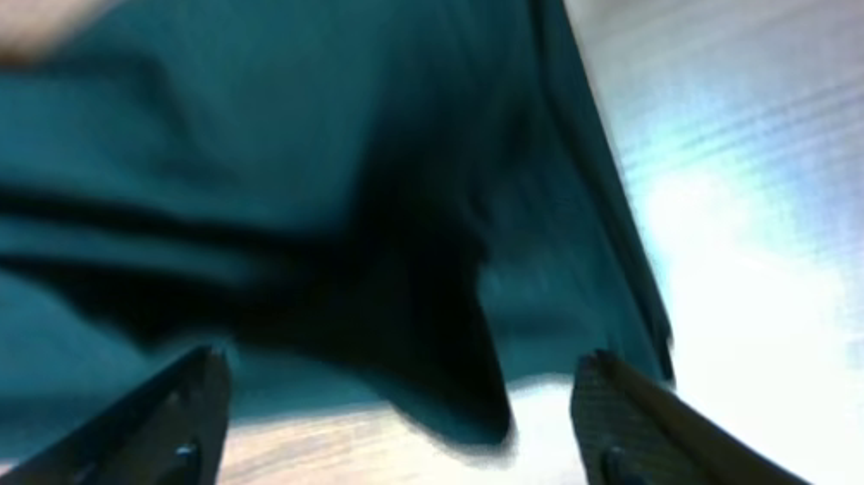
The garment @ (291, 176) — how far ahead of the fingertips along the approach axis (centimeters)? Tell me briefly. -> 8 centimeters ahead.
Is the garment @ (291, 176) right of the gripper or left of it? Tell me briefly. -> The answer is left.
